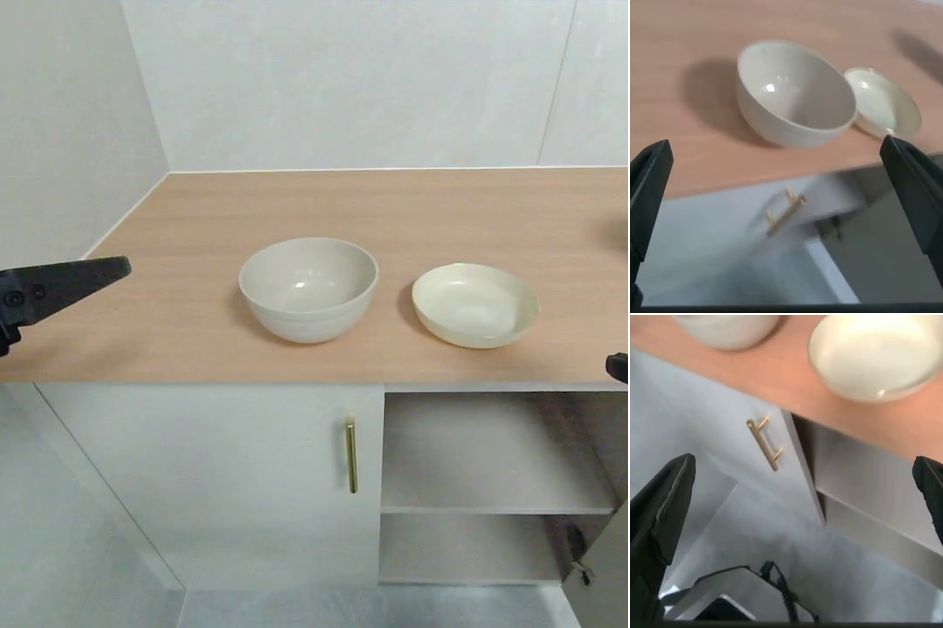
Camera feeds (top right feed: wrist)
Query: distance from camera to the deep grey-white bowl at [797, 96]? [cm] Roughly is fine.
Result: Maybe 37 centimeters.
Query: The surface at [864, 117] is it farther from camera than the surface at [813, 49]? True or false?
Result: false
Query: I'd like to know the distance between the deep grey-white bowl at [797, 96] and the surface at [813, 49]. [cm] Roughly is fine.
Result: Around 18 centimeters, point to point.
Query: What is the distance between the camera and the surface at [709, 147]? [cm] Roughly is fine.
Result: The camera is 27 centimeters from the surface at [709, 147].
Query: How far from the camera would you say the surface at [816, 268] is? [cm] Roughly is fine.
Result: Close to 111 centimeters.
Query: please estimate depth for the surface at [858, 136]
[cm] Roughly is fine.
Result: Around 39 centimeters.
